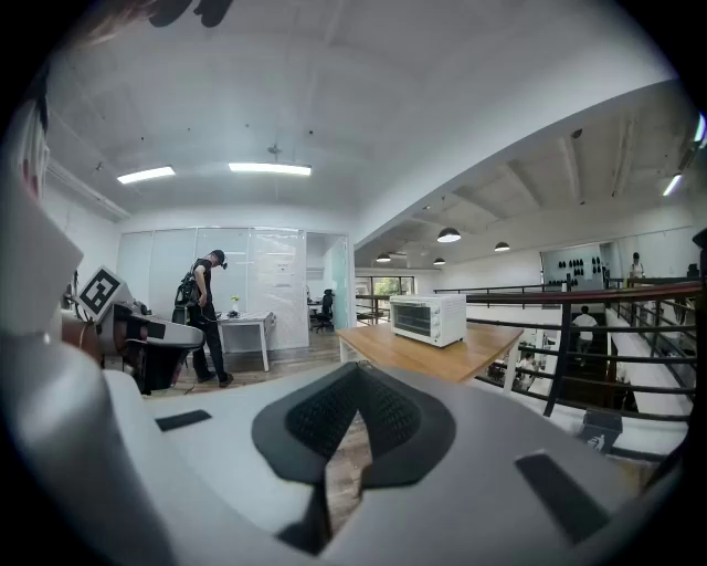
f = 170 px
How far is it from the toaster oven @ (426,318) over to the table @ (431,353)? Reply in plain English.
The toaster oven @ (426,318) and the table @ (431,353) sit about 0.18 m from each other.
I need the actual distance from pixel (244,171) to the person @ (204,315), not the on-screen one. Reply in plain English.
Pixel (244,171) and the person @ (204,315) sit about 2.94 m from each other.
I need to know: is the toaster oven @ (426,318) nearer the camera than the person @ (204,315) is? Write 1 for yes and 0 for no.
1
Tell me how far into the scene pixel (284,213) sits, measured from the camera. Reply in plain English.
Relative to the camera, pixel (284,213) sits at a depth of 3.19 m.
